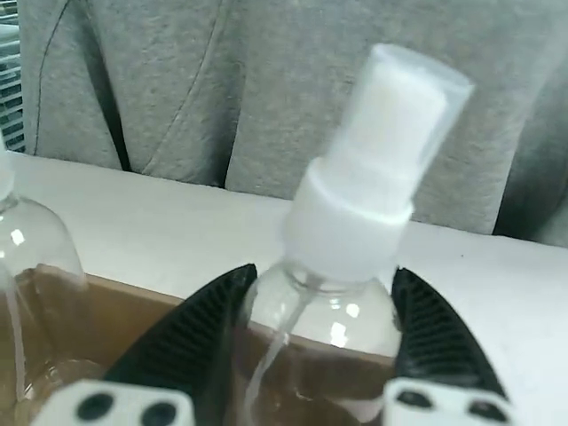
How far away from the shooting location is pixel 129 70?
0.28 m

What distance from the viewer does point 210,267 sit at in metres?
0.24

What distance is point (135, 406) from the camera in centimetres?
7.2

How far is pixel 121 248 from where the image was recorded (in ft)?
0.84

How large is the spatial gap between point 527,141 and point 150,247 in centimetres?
24.7

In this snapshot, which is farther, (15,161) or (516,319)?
(15,161)

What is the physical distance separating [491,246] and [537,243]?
3.9 cm

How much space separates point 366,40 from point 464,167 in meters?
0.10

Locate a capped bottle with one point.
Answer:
(354, 214)

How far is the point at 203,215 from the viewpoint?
29.0cm

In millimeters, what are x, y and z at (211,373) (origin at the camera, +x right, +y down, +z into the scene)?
(-17, 34, 86)

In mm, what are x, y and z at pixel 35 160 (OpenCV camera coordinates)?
(-222, -46, 347)

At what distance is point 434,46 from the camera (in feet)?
0.68

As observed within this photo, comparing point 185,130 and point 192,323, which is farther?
point 185,130

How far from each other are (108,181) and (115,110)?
0.06 m

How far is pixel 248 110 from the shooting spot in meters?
0.27

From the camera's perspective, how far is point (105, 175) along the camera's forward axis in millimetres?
328

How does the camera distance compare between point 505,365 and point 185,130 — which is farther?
point 185,130
